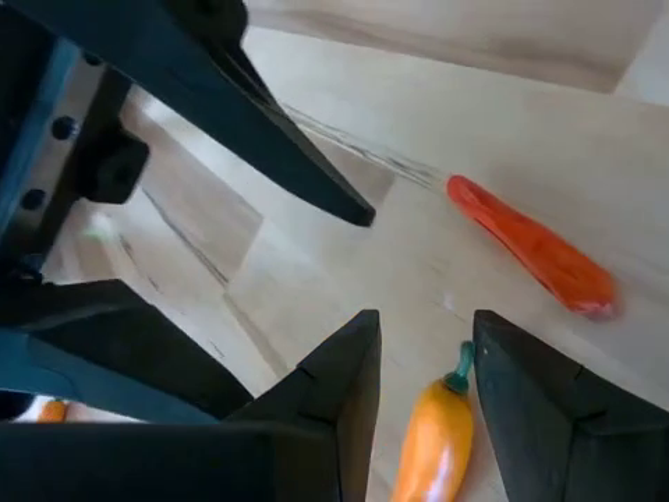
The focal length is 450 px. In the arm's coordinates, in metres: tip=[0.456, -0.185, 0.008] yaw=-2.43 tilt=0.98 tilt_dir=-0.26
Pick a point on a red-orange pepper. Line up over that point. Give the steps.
Red-orange pepper: pixel (534, 250)
Spot straight below the gripper: (463, 343)
Gap right in the image ≈ 0.026 m
Gap up in the image ≈ 0.017 m
Image right, in the arm's axes = (cos(yaw), sin(yaw)) = (cos(-2.43), sin(-2.43)) = (-0.757, -0.653)
Image up, in the arm's axes = (-sin(yaw), cos(yaw)) = (0.653, -0.757)
Move = gap right × image right + gap up × image up = 0.026 × (-0.757, -0.653) + 0.017 × (0.653, -0.757) = (-0.009, -0.030) m
Target = tip + move = (0.456, -0.185) + (-0.009, -0.030) = (0.447, -0.215) m
Distance to move = √((-0.009)² + (-0.030)²) = 0.031 m
Already lined up (within 0.02 m)? 0.031 ≥ 0.02, so no
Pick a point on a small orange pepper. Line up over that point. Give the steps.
Small orange pepper: pixel (438, 435)
Spot straight below the gripper: (463, 343)
Gap right in the image ≈ -0.004 m
Gap up in the image ≈ -0.023 m
Image right, in the arm's axes = (cos(yaw), sin(yaw)) = (cos(-2.43), sin(-2.43)) = (-0.757, -0.653)
Image up, in the arm's axes = (-sin(yaw), cos(yaw)) = (0.653, -0.757)
Move = gap right × image right + gap up × image up = -0.004 × (-0.757, -0.653) + (-0.023) × (0.653, -0.757) = (-0.012, 0.020) m
Target = tip + move = (0.456, -0.185) + (-0.012, 0.020) = (0.444, -0.165) m
Distance to move = √((-0.012)² + 0.020²) = 0.023 m
Already lined up (within 0.02 m)? 0.023 ≥ 0.02, so no
